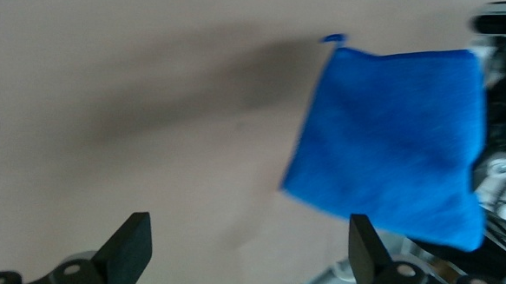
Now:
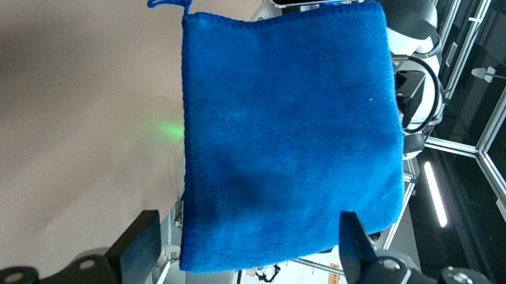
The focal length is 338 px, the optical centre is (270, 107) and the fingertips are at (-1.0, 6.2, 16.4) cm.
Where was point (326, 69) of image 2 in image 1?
[413, 98]
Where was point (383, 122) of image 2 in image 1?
[444, 148]
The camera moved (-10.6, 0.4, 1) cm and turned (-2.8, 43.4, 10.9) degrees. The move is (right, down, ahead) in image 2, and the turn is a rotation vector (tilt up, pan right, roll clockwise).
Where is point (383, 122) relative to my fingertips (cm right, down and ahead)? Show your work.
In image 1: (444, 148)
Lens distortion: small
With the camera's turn undone = (444, 148) rotated by (2.8, -43.4, -10.9) degrees = (176, 121)
Disparity in x = 176 - 383 = -207 px
Pixels from centre = 176 - 270 = -94 px
Depth = (focal length * move right - pixels from centre * move ahead) / disparity = (338 * (-10.6) - (-94) * 1) / (-207) = (-3582.8 - (-94)) / (-207) = -3488.8 / (-207) = 16.9 cm
Right of the camera = (x - centre x) * depth / focal length = (383 - 270) * 16.9 / 338 = 5.6 cm
Down from the camera = (y - centre y) * depth / focal length = (122 - 107) * 16.9 / 338 = 0.7 cm
From the fingertips = (right, down, depth) - fingertips = (5.6, 0.7, 16.9) - (-1.0, 6.2, 16.4) = (6.6, -5.5, 0.5) cm
Between the fingers? no
